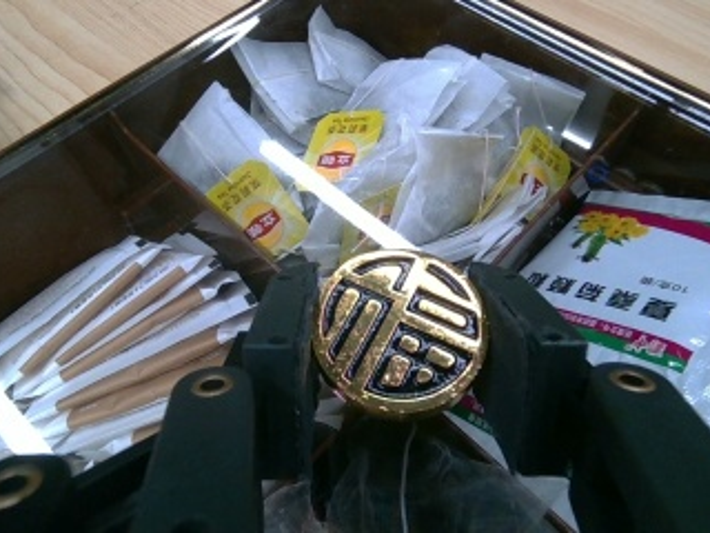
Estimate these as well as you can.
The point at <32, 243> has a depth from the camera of 16.0 centimeters.
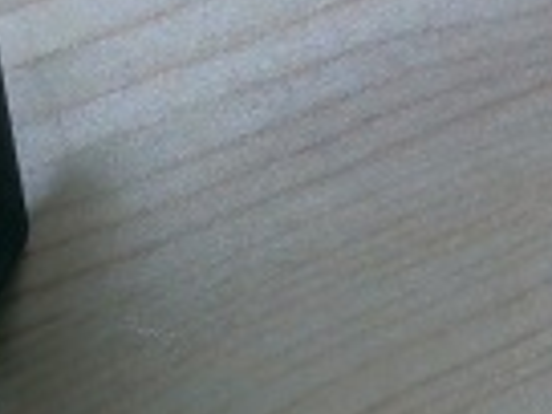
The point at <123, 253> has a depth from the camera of 9.9 centimeters.
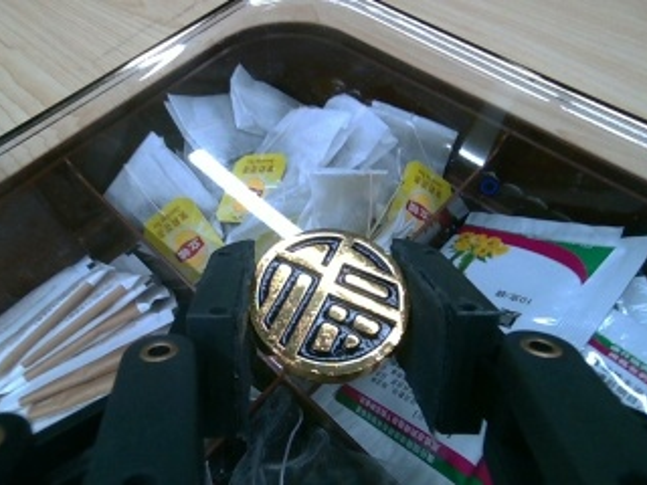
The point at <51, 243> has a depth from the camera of 18.3 centimeters.
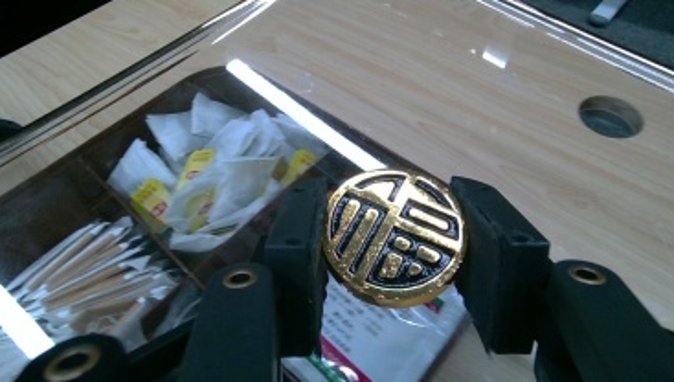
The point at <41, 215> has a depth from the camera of 26.9 centimeters.
